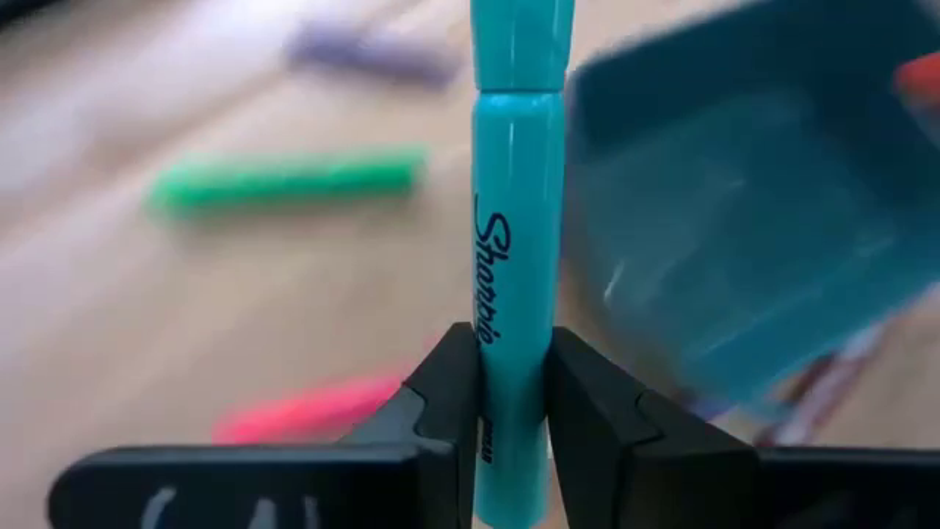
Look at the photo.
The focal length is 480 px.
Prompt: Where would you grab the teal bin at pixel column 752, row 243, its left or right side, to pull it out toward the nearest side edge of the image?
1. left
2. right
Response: 2.

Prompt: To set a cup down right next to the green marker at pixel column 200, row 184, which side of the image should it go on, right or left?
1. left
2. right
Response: 1.

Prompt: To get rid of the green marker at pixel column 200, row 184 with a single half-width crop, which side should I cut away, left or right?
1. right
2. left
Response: 2.

